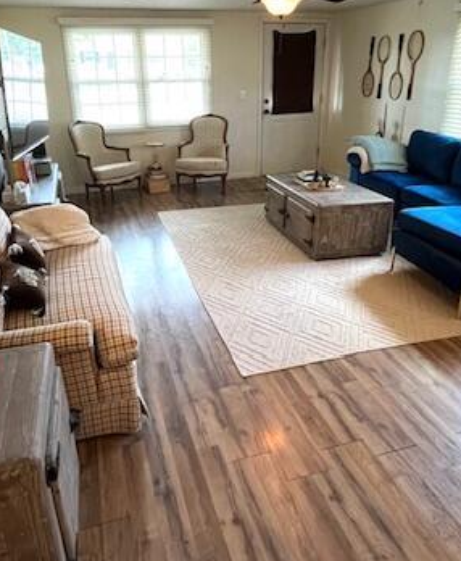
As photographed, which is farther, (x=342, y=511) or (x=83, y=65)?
(x=83, y=65)

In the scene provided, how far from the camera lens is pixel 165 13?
6404mm

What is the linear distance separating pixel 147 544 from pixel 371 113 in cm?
620

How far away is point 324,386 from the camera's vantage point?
259cm

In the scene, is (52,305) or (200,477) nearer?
(200,477)

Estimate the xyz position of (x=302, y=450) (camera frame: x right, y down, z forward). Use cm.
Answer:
(32, 76, 214)

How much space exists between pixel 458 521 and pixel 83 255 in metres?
2.46

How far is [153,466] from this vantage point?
6.75 feet

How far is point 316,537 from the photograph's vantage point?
5.66 ft

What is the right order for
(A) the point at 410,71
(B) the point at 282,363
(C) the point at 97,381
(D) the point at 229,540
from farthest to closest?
(A) the point at 410,71 → (B) the point at 282,363 → (C) the point at 97,381 → (D) the point at 229,540

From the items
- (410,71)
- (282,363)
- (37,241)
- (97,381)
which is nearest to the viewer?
(97,381)

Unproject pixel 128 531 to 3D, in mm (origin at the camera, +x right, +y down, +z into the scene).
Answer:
(-375, 921, 1754)

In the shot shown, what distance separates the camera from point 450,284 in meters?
3.41

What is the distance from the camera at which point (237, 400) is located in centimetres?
249

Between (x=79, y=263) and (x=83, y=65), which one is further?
(x=83, y=65)

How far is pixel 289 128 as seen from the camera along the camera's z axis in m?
7.57

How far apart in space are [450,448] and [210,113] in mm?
5981

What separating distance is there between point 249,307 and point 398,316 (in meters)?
1.02

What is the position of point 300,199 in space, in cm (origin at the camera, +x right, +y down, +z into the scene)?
(62, -72, 443)

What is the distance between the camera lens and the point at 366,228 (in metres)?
4.30

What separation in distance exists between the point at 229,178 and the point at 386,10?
2.90m

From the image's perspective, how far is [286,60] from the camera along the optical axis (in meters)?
7.17

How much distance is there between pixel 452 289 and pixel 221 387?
185 centimetres
